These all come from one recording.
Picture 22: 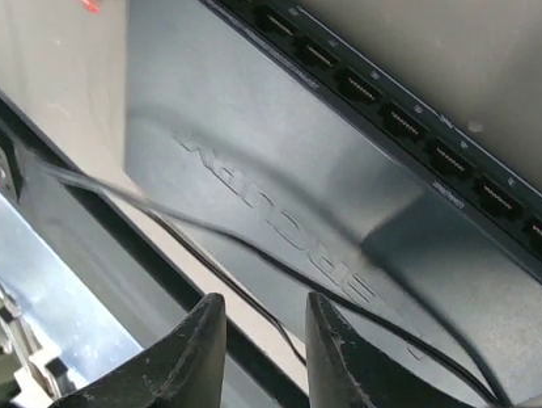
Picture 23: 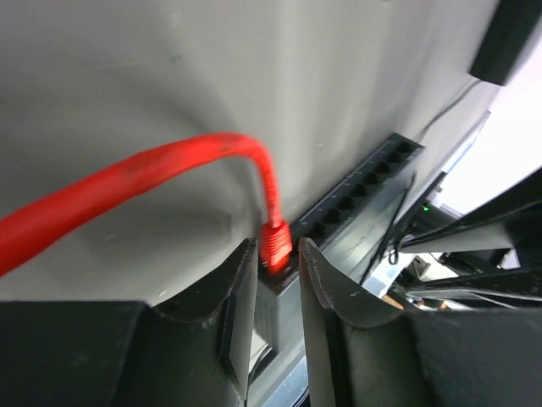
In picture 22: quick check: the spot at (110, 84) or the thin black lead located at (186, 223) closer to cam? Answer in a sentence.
The nearer to the camera, of the spot at (110, 84) and the thin black lead located at (186, 223), is the thin black lead located at (186, 223).

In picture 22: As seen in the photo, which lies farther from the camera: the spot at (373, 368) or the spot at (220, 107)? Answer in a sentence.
Comparing how far the spot at (373, 368) and the spot at (220, 107) are from the camera, the farther is the spot at (220, 107).

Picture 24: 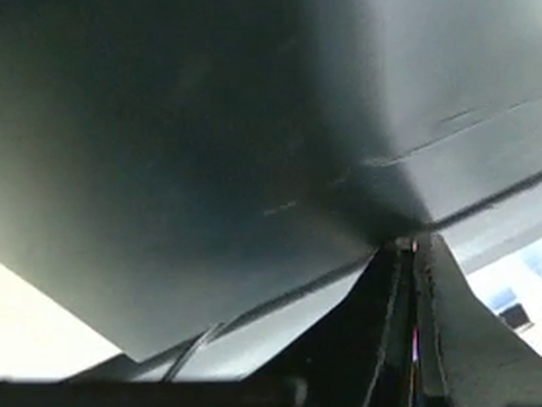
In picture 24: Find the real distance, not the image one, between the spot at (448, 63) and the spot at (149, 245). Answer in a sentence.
The segment joining the spot at (448, 63) and the spot at (149, 245) has a length of 5 cm.

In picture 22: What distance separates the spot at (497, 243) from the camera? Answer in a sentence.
Seen from the camera, the spot at (497, 243) lies at a depth of 11 cm.

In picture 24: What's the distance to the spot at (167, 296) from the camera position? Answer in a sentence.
Along the camera's viewing axis, the spot at (167, 296) is 13 cm out.

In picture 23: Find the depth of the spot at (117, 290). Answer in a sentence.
Looking through the camera, the spot at (117, 290) is about 11 cm away.

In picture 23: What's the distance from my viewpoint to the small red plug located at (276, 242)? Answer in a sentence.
The small red plug located at (276, 242) has a depth from the camera of 16 cm.

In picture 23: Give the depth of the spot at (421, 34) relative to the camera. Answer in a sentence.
The camera depth at the spot at (421, 34) is 19 cm.

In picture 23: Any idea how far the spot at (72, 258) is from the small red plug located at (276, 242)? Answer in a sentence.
Taking depth into account, the spot at (72, 258) and the small red plug located at (276, 242) are 9 cm apart.

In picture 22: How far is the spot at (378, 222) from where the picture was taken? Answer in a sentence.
Looking through the camera, the spot at (378, 222) is about 13 cm away.

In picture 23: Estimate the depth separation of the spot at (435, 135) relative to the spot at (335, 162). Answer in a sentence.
The spot at (435, 135) is more remote from the camera than the spot at (335, 162) by 18 cm.

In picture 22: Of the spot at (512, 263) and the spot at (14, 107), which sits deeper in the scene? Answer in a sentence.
For the spot at (512, 263) versus the spot at (14, 107), the deeper object is the spot at (14, 107).

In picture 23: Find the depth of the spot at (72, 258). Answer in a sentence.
The depth of the spot at (72, 258) is 9 cm.

